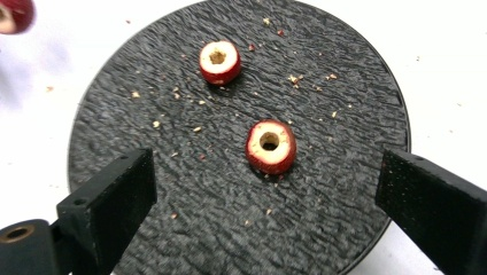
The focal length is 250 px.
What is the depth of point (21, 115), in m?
0.206
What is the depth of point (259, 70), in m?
0.179
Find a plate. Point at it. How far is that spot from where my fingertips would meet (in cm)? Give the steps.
Where the fingertips would meet: at (262, 156), depth: about 11.2 cm
Plate: at (190, 194), depth: about 15.2 cm
Forward = object depth - fingertip depth = 15.2 - 11.2 = 4.0 cm
Right of the fingertips: about -4.1 cm
Down from the fingertips: about 2.6 cm
Distance = sqrt(forward^2 + right^2 + down^2) = sqrt(4.0^2 + (-4.1)^2 + 2.6^2) = 6.3 cm
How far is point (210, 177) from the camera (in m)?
0.155
